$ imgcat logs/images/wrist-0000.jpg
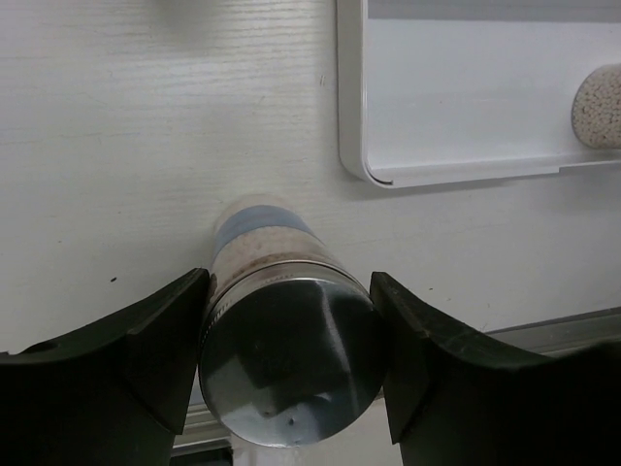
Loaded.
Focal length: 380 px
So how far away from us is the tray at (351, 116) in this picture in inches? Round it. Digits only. 9
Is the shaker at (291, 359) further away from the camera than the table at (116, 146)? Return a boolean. False
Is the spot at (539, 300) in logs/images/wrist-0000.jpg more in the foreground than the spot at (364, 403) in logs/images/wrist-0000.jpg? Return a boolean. False
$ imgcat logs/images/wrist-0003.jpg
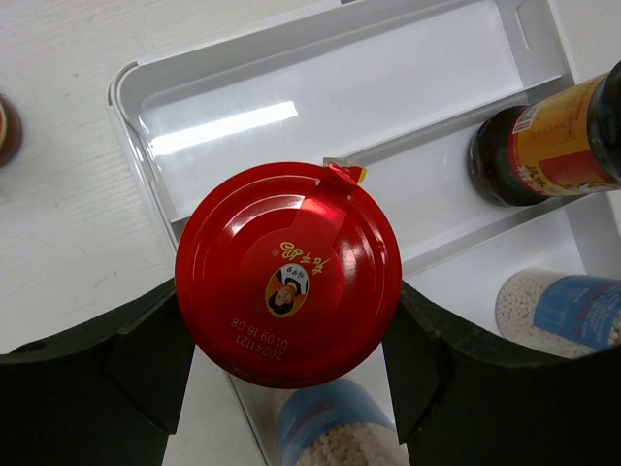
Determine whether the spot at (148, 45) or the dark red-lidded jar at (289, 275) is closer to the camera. dark red-lidded jar at (289, 275)
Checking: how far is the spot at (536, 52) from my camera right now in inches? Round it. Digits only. 10
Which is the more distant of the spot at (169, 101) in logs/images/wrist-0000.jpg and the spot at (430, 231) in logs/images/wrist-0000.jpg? spot at (430, 231) in logs/images/wrist-0000.jpg
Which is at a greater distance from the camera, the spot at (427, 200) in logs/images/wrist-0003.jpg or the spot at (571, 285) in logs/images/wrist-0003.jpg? spot at (427, 200) in logs/images/wrist-0003.jpg
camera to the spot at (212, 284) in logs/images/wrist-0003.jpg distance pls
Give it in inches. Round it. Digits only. 4
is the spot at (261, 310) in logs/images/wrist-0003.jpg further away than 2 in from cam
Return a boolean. True
